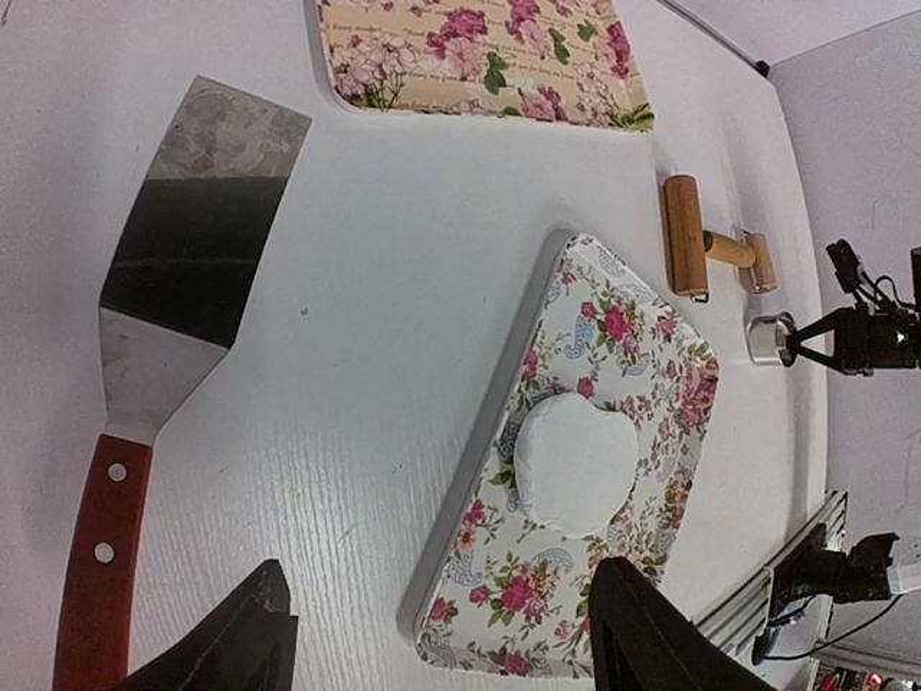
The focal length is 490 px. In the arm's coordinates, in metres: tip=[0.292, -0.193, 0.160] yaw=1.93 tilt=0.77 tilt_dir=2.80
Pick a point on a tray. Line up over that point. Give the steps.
Tray: pixel (551, 61)
Spot straight below the gripper: (279, 473)
Gap right in the image ≈ 0.184 m
Gap up in the image ≈ 0.298 m
Image right, in the arm's axes = (cos(yaw), sin(yaw)) = (cos(1.93), sin(1.93)) = (-0.352, 0.936)
Image up, in the arm's axes = (-sin(yaw), cos(yaw)) = (-0.936, -0.352)
Move = gap right × image right + gap up × image up = 0.184 × (-0.352, 0.936) + 0.298 × (-0.936, -0.352) = (-0.344, 0.067) m
Target = tip + move = (0.292, -0.193) + (-0.344, 0.067) = (-0.052, -0.126) m
Distance to move = √((-0.344)² + 0.067²) = 0.350 m
Lined up to begin with (within 0.02 m)? 0.350 ≥ 0.02, so no
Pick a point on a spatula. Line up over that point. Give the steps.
Spatula: pixel (199, 222)
Spot straight below the gripper: (279, 473)
Gap right in the image ≈ -0.046 m
Gap up in the image ≈ 0.121 m
Image right, in the arm's axes = (cos(yaw), sin(yaw)) = (cos(1.93), sin(1.93)) = (-0.352, 0.936)
Image up, in the arm's axes = (-sin(yaw), cos(yaw)) = (-0.936, -0.352)
Move = gap right × image right + gap up × image up = -0.046 × (-0.352, 0.936) + 0.121 × (-0.936, -0.352) = (-0.097, -0.086) m
Target = tip + move = (0.292, -0.193) + (-0.097, -0.086) = (0.195, -0.279) m
Distance to move = √((-0.097)² + (-0.086)²) = 0.130 m
Lined up to begin with (within 0.02 m)? 0.130 ≥ 0.02, so no
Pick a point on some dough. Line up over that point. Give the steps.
Dough: pixel (577, 452)
Spot straight below the gripper: (279, 473)
Gap right in the image ≈ 0.184 m
Gap up in the image ≈ 0.001 m
Image right, in the arm's axes = (cos(yaw), sin(yaw)) = (cos(1.93), sin(1.93)) = (-0.352, 0.936)
Image up, in the arm's axes = (-sin(yaw), cos(yaw)) = (-0.936, -0.352)
Move = gap right × image right + gap up × image up = 0.184 × (-0.352, 0.936) + 0.001 × (-0.936, -0.352) = (-0.066, 0.172) m
Target = tip + move = (0.292, -0.193) + (-0.066, 0.172) = (0.226, -0.021) m
Distance to move = √((-0.066)² + 0.172²) = 0.184 m
Lined up to begin with (within 0.02 m)? 0.184 ≥ 0.02, so no
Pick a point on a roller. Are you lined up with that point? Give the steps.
Roller: pixel (692, 244)
Spot straight below the gripper: (279, 473)
Gap right in the image ≈ 0.319 m
Gap up in the image ≈ 0.163 m
Image right, in the arm's axes = (cos(yaw), sin(yaw)) = (cos(1.93), sin(1.93)) = (-0.352, 0.936)
Image up, in the arm's axes = (-sin(yaw), cos(yaw)) = (-0.936, -0.352)
Move = gap right × image right + gap up × image up = 0.319 × (-0.352, 0.936) + 0.163 × (-0.936, -0.352) = (-0.265, 0.241) m
Target = tip + move = (0.292, -0.193) + (-0.265, 0.241) = (0.027, 0.048) m
Distance to move = √((-0.265)² + 0.241²) = 0.358 m
Lined up (within 0.02 m)? 0.358 ≥ 0.02, so no
